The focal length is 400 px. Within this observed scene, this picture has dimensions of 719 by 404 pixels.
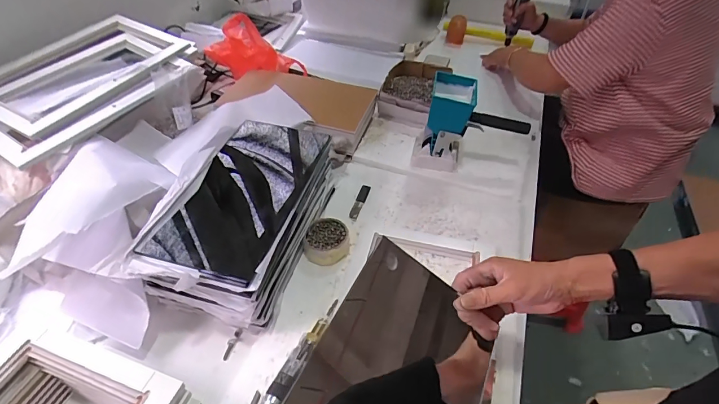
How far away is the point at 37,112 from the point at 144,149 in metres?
0.214

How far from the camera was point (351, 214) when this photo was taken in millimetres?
862

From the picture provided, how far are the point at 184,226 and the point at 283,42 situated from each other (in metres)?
1.044

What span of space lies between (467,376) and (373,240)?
12.04 inches

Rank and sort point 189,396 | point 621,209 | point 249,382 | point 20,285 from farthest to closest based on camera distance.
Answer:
point 621,209
point 20,285
point 249,382
point 189,396

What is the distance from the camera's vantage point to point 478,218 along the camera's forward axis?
2.759 ft

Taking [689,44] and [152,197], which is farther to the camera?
[689,44]

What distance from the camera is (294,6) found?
1800mm

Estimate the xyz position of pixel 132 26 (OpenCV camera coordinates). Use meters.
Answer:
(-0.637, -0.493, 1.126)

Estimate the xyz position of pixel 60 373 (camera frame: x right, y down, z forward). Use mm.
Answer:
(-395, 227, 528)

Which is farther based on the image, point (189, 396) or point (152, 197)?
point (152, 197)

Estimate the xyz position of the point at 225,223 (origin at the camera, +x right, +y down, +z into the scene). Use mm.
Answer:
(-705, 114, 2106)

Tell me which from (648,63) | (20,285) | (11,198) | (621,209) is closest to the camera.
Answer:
(20,285)

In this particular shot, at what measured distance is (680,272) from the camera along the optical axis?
1.409ft

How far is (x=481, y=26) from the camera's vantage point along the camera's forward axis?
5.019 ft

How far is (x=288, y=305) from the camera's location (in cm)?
68.4

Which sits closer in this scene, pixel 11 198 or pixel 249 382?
pixel 249 382

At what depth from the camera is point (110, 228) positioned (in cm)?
66.9

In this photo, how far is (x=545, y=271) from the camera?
1.612ft

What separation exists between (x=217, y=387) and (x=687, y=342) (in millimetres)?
1757

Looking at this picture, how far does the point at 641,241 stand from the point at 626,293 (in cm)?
183.2

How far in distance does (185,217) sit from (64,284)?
1.370 m

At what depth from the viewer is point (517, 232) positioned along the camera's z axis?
82.3 cm
